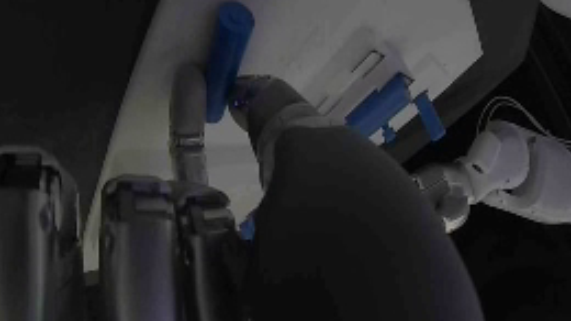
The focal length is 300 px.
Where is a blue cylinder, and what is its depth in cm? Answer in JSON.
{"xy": [233, 25], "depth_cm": 10.6}
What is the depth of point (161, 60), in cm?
11.8
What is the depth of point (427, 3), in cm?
16.5
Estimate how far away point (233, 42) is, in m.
0.11
